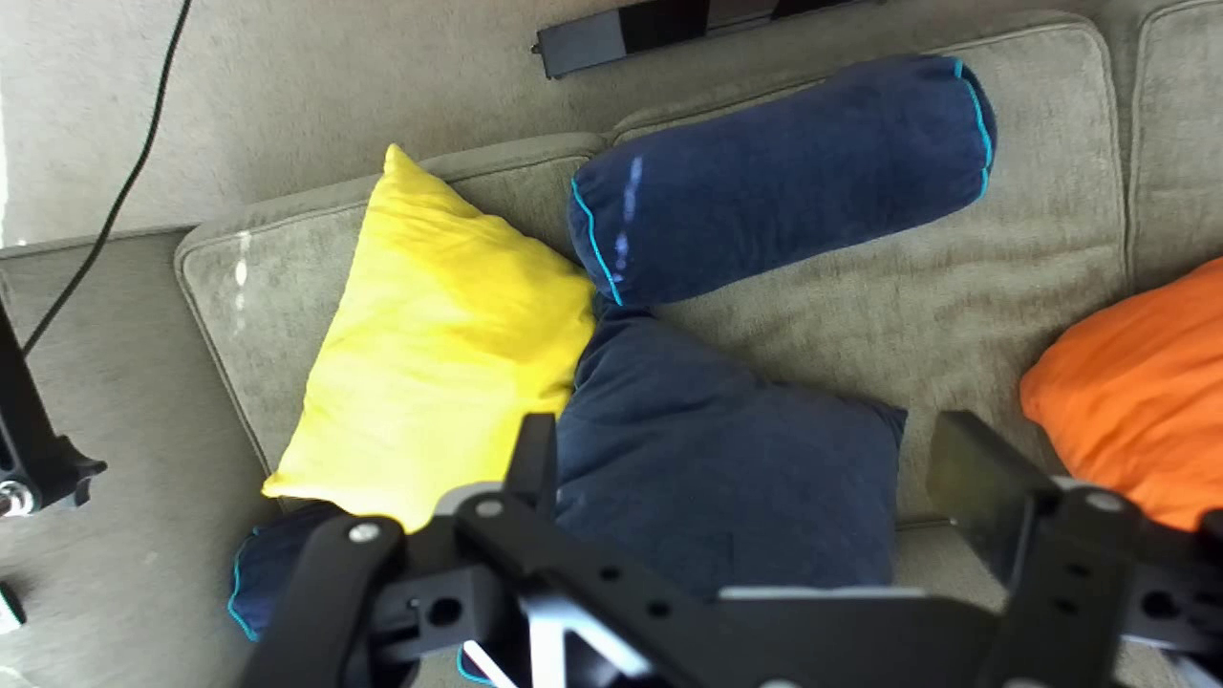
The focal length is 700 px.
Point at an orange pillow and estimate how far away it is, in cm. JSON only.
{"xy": [1147, 392], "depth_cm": 71.2}
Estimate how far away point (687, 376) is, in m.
0.725
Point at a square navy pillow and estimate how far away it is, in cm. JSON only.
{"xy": [736, 459], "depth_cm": 67.8}
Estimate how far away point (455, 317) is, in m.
0.735
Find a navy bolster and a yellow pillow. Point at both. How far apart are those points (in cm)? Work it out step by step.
Navy bolster: at (783, 177), depth ≈ 67.0 cm
Yellow pillow: at (449, 354), depth ≈ 73.5 cm
Difference in the image plane ≈ 37.6 cm
Depth difference = 73.5 − 67.0 = 6.5 cm
Straight-line distance = √(difference in the image plane² + depth difference²) = √(37.6² + 6.5²) = 38.2 cm
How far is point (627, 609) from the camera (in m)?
0.085
